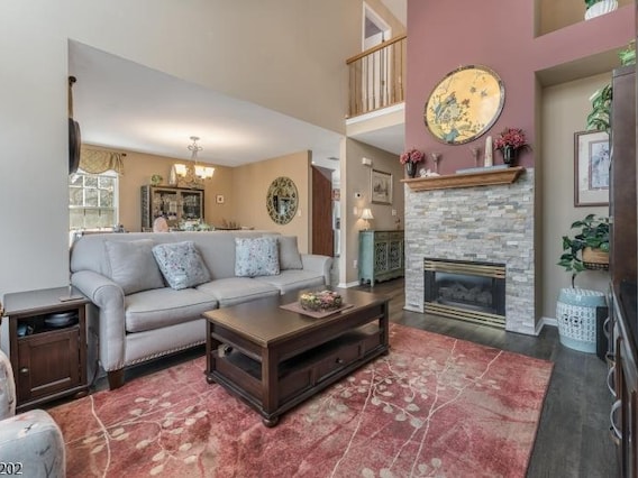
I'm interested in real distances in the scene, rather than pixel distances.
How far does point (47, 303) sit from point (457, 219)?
11.7ft

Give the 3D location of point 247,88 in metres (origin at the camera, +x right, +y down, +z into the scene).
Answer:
(-0.83, -1.76, 3.64)

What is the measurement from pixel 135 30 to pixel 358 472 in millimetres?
3724

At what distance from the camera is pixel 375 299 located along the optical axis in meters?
2.40

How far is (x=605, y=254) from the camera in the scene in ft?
8.01

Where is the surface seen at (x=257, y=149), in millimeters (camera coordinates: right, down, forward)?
(-1177, -1719, 6025)

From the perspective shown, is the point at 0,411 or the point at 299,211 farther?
the point at 299,211

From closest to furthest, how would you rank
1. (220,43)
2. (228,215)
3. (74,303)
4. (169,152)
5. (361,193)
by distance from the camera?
(74,303) < (220,43) < (361,193) < (169,152) < (228,215)

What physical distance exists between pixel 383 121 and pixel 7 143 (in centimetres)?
402

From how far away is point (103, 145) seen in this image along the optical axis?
573 centimetres

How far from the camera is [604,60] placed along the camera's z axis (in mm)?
2766

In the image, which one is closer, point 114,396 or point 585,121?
point 114,396

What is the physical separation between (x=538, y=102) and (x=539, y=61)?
387mm

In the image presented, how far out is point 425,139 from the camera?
12.2 ft

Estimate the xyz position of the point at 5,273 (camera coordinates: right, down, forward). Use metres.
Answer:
(-2.19, 0.24, 2.19)

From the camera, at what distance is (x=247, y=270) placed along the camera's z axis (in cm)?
332

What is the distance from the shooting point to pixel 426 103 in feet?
12.1

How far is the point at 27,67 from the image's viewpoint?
2.29 m

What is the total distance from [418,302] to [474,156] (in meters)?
1.76

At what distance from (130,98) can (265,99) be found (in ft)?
5.02

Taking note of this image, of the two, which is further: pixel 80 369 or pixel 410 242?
pixel 410 242

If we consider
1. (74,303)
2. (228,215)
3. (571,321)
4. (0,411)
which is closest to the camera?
(0,411)

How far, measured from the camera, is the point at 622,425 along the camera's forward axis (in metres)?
0.99
